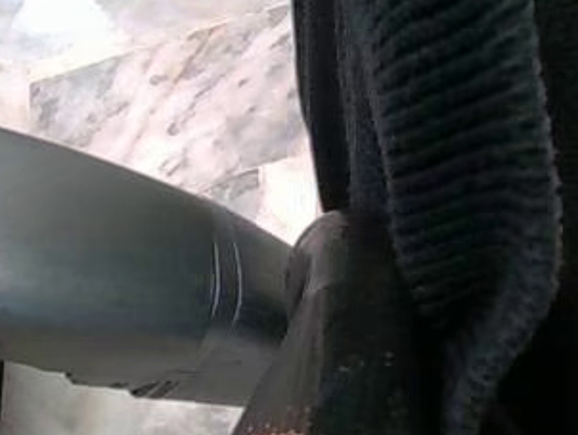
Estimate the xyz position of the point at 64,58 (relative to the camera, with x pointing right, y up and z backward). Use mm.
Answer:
(-360, 254, -1330)

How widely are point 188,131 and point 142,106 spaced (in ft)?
0.334

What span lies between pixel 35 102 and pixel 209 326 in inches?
42.00

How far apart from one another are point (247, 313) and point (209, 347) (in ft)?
0.069

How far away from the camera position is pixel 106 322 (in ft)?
0.979

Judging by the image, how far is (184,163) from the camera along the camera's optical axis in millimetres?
1130

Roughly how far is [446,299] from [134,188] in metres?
0.256

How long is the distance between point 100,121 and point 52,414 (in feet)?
1.518

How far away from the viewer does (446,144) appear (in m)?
0.060

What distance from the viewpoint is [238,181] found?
3.558ft

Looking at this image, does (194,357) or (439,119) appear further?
(194,357)

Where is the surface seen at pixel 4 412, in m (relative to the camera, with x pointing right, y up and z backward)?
(-0.355, -0.246, -0.993)

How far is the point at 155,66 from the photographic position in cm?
125.6

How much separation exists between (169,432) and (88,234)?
2.230 feet

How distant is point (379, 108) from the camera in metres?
0.066

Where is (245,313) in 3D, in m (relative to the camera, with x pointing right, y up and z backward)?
(-0.017, -0.040, -0.322)

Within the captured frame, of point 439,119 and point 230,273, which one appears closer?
point 439,119

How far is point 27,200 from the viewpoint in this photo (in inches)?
11.16

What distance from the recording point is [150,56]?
127.1cm

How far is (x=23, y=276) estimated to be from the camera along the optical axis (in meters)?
0.279

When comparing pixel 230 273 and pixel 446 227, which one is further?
pixel 230 273
